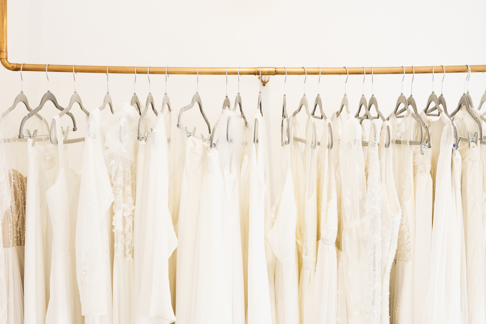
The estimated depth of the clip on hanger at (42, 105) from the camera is 114 centimeters.
